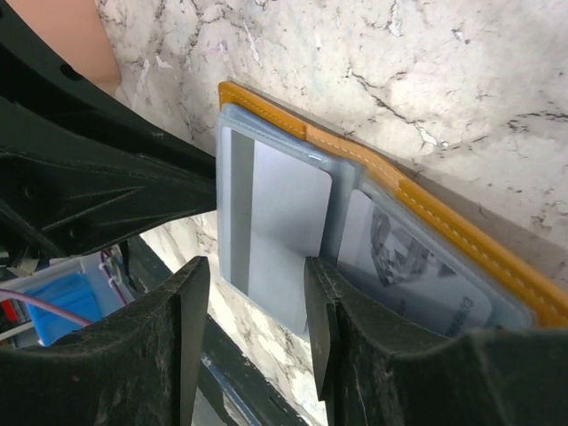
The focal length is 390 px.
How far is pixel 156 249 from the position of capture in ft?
1.115

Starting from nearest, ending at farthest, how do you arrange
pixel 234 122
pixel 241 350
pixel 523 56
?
pixel 523 56 < pixel 234 122 < pixel 241 350

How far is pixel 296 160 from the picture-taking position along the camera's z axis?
13.7cm

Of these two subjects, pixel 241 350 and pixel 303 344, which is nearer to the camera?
pixel 303 344

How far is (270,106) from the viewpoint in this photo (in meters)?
0.147

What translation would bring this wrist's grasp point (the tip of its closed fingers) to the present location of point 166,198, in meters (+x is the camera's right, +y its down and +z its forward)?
(-0.043, -0.026, 0.025)

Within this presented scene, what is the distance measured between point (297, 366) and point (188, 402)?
0.361ft

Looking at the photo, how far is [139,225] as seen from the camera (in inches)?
7.18

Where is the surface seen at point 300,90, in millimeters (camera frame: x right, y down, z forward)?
(6, -44, 139)

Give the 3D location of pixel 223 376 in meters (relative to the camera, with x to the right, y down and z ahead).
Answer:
(-0.050, 0.134, 0.313)

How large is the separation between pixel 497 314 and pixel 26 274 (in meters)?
0.187

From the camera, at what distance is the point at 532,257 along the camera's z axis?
0.096 m

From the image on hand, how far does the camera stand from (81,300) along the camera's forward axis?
0.753 m

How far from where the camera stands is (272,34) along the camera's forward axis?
14.0cm

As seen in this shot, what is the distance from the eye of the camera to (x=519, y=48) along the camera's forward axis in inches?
3.31

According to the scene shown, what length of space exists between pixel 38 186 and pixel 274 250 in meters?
0.104

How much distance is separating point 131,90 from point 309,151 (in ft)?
0.604

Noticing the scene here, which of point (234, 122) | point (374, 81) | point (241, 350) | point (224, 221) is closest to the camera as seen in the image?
point (374, 81)

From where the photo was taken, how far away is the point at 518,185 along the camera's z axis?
0.093m

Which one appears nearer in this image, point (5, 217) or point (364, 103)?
point (364, 103)

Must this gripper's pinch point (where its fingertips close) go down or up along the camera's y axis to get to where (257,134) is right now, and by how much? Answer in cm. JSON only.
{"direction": "up", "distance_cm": 4.9}

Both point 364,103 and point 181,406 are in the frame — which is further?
point 364,103

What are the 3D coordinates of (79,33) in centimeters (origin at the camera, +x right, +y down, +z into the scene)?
(-13.9, -12.2, 25.6)

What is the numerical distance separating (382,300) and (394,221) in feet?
0.095

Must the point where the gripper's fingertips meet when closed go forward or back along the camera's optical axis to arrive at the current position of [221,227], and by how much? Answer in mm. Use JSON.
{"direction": "forward", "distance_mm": 31}

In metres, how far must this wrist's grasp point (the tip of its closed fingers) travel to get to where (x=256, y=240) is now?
0.021

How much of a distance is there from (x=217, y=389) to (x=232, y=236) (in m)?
0.211
